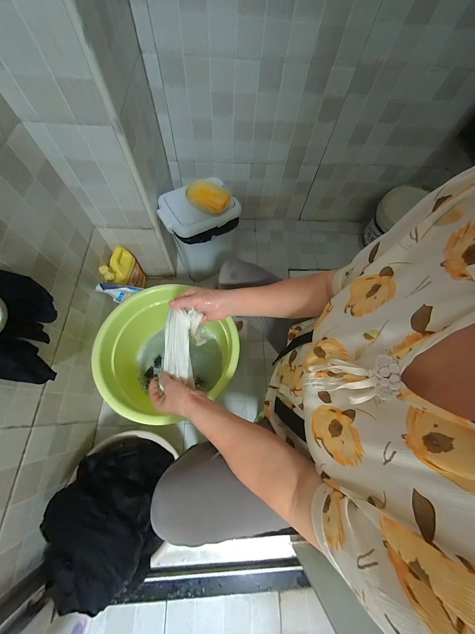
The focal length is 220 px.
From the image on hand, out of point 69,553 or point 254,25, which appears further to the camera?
point 254,25

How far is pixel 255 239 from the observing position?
3.861 feet

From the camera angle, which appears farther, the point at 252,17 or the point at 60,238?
the point at 252,17

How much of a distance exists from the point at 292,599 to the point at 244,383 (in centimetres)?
59.2

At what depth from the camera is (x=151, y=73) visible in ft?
2.311

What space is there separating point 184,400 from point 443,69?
1.232m

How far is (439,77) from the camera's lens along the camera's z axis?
70.0cm

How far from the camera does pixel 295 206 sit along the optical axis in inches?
46.67

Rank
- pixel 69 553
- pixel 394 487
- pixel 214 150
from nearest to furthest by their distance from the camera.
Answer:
pixel 394 487, pixel 69 553, pixel 214 150

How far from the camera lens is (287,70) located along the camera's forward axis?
0.735 metres

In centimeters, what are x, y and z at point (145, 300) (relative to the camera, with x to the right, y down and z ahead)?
(-26.3, -4.8, 63.4)

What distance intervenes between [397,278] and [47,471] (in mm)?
843

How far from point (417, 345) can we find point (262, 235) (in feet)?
3.600

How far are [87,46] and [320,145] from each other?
840mm

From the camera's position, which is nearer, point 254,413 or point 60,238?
point 60,238

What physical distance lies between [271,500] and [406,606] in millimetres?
167

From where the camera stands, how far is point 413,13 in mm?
531

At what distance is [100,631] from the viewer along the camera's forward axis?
0.582 m

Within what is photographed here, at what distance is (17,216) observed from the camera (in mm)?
480

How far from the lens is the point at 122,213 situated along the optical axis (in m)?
0.700

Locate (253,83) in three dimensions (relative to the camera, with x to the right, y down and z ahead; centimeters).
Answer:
(5.9, -84.4, 78.5)

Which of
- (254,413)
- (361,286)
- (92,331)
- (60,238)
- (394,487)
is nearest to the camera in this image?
(394,487)

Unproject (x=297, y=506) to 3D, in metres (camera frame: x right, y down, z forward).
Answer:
(0.076, 0.237, 0.281)
